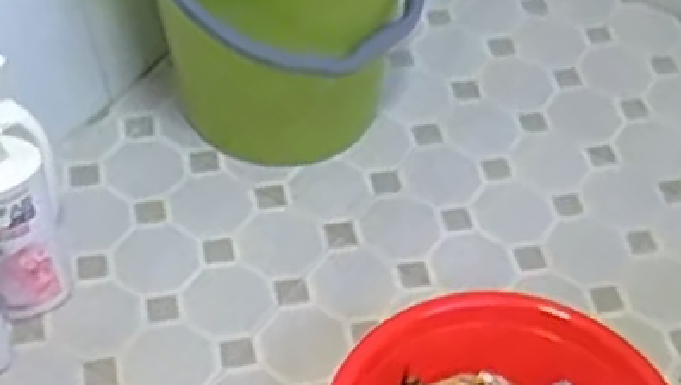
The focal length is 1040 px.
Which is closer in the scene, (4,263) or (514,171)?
(4,263)

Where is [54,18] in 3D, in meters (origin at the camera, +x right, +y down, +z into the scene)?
(-0.304, -0.183, 1.144)

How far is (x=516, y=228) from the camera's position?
47.10 inches

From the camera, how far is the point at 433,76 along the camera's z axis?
1338 mm

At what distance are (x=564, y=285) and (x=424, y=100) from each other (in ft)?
1.003

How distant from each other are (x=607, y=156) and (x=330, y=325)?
0.426 metres

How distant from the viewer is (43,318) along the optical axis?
3.572ft

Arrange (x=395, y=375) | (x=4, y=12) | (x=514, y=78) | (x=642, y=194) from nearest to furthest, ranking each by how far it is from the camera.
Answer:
(x=395, y=375)
(x=4, y=12)
(x=642, y=194)
(x=514, y=78)

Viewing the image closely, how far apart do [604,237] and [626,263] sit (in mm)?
42

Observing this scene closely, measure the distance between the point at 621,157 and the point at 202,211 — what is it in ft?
1.678

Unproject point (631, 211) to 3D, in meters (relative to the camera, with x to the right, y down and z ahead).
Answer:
(0.345, 0.023, 1.211)

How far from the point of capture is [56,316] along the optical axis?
109.2 cm

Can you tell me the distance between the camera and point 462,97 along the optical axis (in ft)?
4.352

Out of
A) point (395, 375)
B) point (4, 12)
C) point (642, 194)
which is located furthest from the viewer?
point (642, 194)

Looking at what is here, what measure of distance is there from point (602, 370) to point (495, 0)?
0.639 metres

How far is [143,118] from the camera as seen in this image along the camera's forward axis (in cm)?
128.4

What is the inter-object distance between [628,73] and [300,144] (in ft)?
1.478

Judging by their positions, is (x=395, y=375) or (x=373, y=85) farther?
(x=373, y=85)

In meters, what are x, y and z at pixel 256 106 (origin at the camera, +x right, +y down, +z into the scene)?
(-0.096, -0.098, 1.215)

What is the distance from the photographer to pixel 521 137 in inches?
50.69

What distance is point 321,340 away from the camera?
1.082 meters

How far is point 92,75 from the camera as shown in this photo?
1.198 meters
